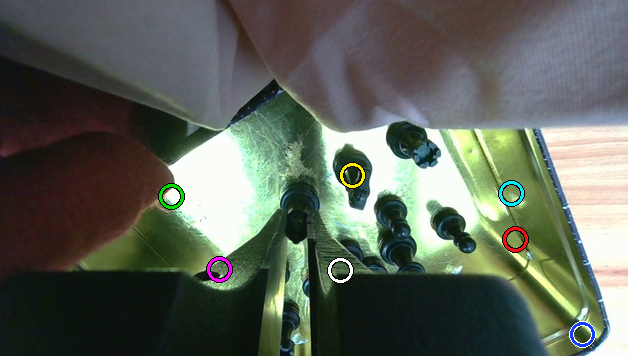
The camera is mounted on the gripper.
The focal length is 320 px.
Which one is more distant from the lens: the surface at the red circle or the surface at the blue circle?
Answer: In terms of distance to the camera, between the surface at the red circle and the surface at the blue circle the larger belongs to the surface at the red circle.
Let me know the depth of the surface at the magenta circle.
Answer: The distance between the lens and the surface at the magenta circle is 79 mm.
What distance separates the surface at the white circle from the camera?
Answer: The photo places the surface at the white circle at a depth of 79 mm.
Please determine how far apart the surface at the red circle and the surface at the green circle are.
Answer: distance from the surface at the red circle to the surface at the green circle is roughly 187 mm
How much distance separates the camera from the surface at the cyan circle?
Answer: The surface at the cyan circle is at a depth of 162 mm.
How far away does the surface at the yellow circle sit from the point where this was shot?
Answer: Looking through the camera, the surface at the yellow circle is about 144 mm away.
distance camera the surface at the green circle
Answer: The distance between the lens and the surface at the green circle is 158 mm.
